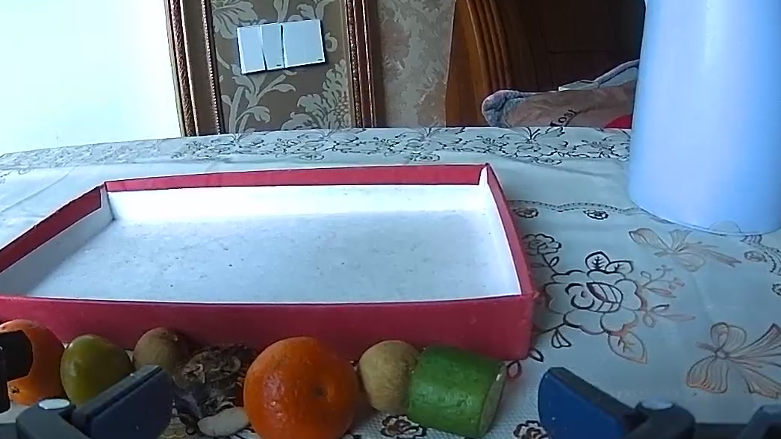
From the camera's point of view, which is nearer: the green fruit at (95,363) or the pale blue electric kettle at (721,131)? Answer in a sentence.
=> Of the green fruit at (95,363) and the pale blue electric kettle at (721,131), the camera is closer to the green fruit.
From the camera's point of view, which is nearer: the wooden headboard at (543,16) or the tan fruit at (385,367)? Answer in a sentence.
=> Of the wooden headboard at (543,16) and the tan fruit at (385,367), the camera is closer to the tan fruit.
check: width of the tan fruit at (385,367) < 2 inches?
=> yes
